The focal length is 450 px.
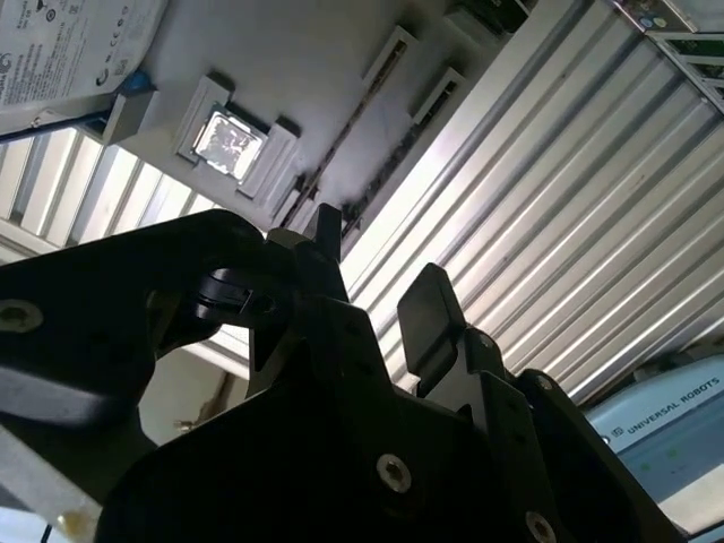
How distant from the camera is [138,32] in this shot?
0.233 m

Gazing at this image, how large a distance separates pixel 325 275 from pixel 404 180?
0.203m

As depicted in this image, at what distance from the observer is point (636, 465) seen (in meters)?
0.394

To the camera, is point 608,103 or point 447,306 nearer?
point 447,306

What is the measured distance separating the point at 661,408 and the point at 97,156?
0.465m

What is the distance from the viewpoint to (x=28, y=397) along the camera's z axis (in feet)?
0.199

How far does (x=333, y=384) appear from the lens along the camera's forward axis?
0.246 feet

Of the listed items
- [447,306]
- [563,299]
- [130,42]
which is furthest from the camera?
[563,299]

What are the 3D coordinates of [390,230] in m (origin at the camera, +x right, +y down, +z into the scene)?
(0.021, -0.029, 0.321)

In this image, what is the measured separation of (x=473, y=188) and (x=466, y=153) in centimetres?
2.5

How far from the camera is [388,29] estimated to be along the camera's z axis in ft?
0.829

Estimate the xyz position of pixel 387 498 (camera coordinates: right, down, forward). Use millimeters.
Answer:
(3, 30, 59)

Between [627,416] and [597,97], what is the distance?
256 millimetres

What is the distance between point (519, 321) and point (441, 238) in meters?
0.101

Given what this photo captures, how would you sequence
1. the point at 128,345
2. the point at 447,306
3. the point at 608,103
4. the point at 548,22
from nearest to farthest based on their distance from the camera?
the point at 128,345
the point at 447,306
the point at 548,22
the point at 608,103

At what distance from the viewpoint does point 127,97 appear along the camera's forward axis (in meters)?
0.241

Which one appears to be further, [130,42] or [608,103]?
[608,103]

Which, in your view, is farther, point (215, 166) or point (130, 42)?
point (215, 166)

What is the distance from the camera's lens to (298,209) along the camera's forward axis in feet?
0.970

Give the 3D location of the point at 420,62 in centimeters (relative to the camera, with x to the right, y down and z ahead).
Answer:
(3.5, -12.2, 26.1)

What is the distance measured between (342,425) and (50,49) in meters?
0.202

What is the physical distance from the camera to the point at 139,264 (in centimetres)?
8.5

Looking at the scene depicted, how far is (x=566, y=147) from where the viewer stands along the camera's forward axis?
29.2cm
